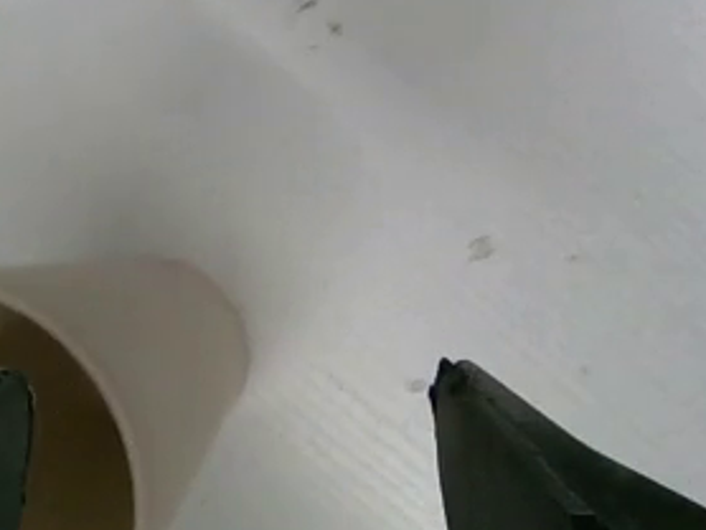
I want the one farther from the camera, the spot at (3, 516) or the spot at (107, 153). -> spot at (107, 153)
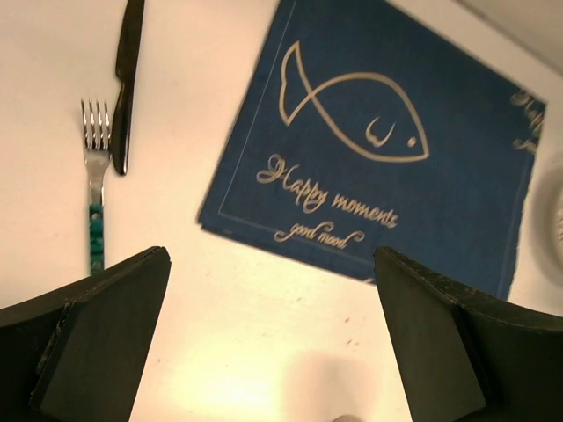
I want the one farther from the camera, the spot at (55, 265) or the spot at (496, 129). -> spot at (496, 129)
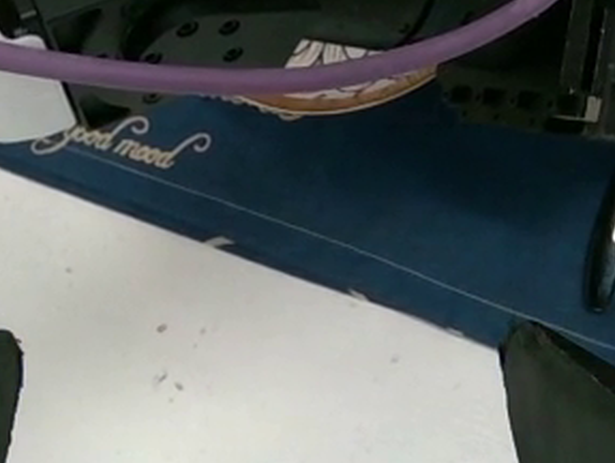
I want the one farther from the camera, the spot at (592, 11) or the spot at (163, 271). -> spot at (163, 271)
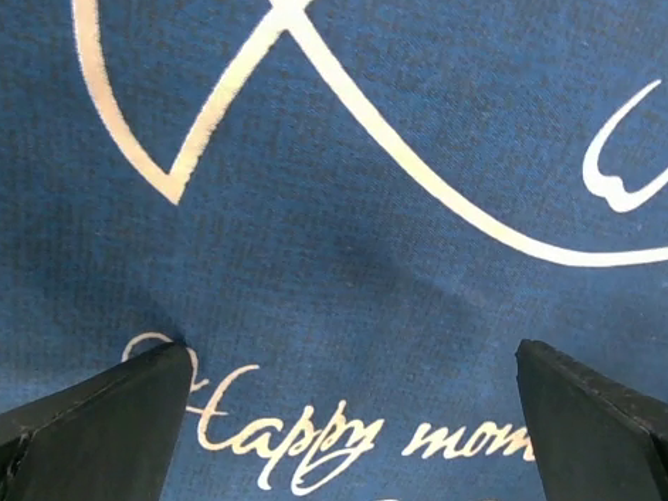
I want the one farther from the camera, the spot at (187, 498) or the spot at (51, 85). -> spot at (187, 498)
